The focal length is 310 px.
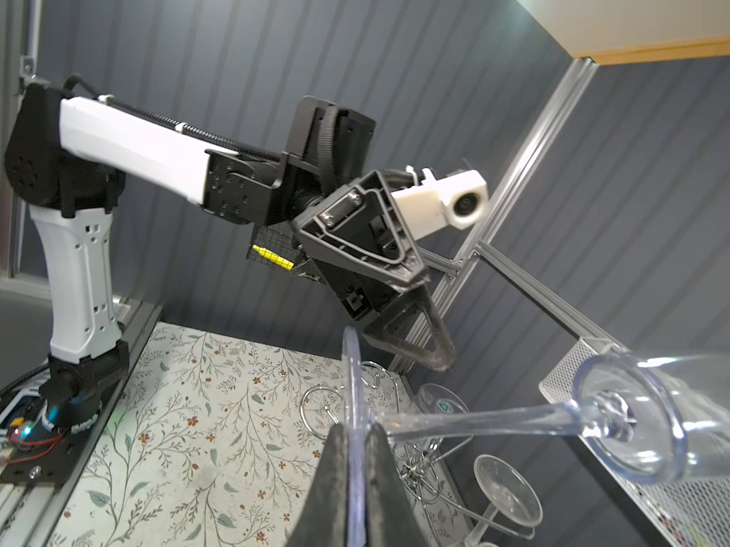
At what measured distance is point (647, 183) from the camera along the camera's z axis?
23.04 inches

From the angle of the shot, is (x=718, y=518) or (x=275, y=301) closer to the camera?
(x=718, y=518)

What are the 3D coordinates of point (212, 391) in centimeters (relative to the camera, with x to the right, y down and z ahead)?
(-32.1, 23.2, 64.4)

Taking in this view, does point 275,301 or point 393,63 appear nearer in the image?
point 393,63

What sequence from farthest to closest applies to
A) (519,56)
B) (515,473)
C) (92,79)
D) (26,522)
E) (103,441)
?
(519,56) → (92,79) → (103,441) → (26,522) → (515,473)

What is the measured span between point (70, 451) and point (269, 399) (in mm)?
331

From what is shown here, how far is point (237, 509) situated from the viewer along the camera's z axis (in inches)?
19.52

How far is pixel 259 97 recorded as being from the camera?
24.30 inches

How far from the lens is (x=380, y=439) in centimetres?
8.7

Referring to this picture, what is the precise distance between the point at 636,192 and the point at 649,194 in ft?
0.07

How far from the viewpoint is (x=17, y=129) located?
0.31m

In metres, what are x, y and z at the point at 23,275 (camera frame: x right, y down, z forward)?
(-0.747, 0.004, 0.653)

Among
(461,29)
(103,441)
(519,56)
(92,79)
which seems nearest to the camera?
(103,441)

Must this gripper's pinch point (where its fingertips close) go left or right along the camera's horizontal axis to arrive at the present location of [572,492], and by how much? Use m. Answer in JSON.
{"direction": "right", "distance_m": 0.373}

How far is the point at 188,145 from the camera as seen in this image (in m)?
0.29

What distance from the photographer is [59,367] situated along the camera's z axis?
41.1 centimetres

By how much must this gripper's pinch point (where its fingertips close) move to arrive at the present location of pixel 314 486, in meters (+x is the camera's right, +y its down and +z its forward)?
(-0.008, -0.004, -0.026)

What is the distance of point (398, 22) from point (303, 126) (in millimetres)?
513

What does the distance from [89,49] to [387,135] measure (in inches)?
22.61

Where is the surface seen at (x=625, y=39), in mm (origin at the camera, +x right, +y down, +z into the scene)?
(538, -453, 636)

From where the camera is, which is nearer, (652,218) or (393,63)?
(652,218)

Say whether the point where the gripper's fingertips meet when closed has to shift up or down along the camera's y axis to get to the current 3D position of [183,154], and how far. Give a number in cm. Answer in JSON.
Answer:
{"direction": "up", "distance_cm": 15.8}

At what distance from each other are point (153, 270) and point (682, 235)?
105.8 cm

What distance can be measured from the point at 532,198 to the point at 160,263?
3.088ft

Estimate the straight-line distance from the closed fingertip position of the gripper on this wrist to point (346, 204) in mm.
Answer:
132

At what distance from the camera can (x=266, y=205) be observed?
10.94 inches

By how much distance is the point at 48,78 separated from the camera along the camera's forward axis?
1.712 feet
